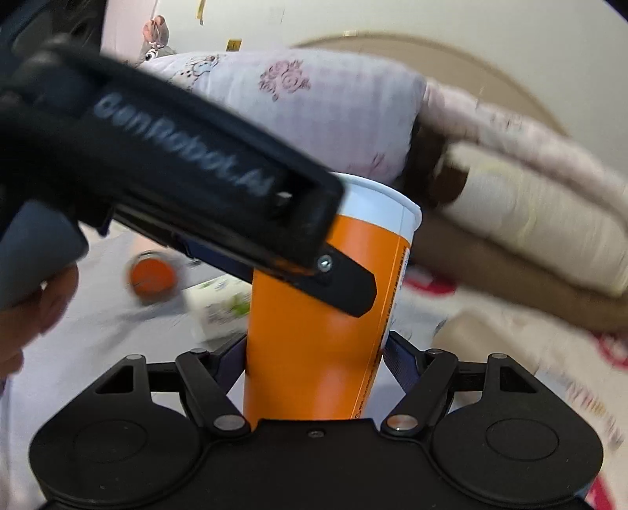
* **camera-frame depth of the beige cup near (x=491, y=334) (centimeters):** 24.1
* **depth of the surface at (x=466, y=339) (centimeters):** 24.7
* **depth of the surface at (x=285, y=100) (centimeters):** 36.0
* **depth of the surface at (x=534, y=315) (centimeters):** 44.3
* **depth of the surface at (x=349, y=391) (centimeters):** 11.1
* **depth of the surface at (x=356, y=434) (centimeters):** 5.5
